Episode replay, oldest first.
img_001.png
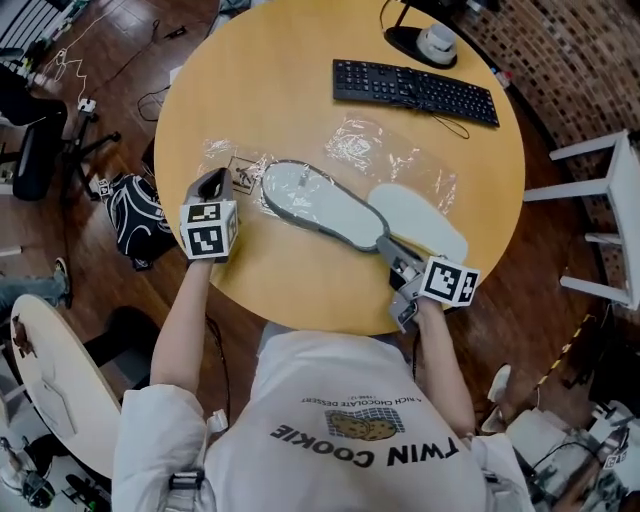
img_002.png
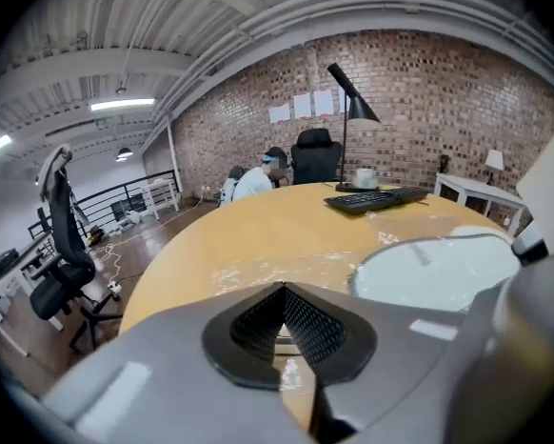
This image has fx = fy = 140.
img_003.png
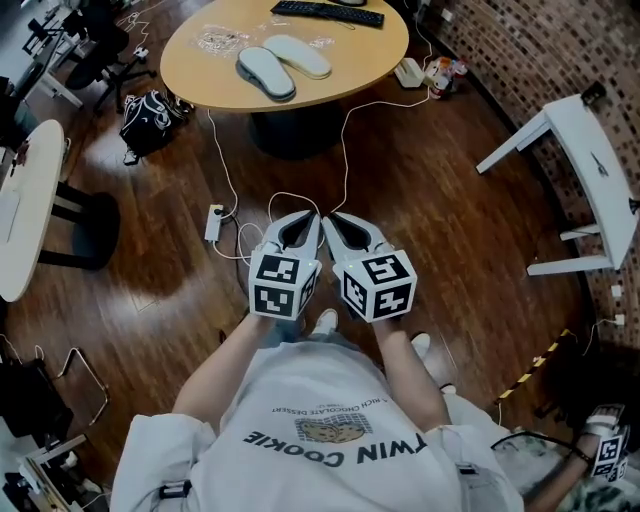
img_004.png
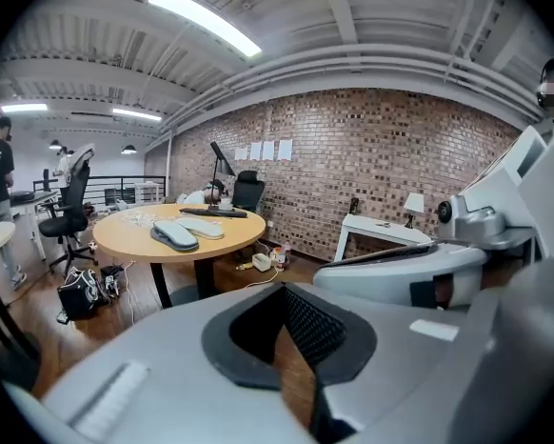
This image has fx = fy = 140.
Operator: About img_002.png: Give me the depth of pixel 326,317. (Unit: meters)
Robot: About 0.063 m
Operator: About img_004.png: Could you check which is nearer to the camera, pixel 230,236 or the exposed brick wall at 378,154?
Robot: Pixel 230,236
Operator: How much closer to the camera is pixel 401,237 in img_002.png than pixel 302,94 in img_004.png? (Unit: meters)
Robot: 1.389 m
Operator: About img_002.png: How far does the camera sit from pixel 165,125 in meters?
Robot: About 3.078 m
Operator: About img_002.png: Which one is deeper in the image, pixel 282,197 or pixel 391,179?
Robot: Pixel 391,179
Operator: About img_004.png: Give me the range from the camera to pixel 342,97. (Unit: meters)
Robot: About 1.367 m
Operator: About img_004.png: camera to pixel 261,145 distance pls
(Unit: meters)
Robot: About 2.123 m
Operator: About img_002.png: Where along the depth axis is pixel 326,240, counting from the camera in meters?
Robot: About 0.268 m
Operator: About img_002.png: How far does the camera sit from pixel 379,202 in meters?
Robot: About 0.341 m
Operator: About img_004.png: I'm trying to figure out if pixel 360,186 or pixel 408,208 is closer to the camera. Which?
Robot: Pixel 408,208
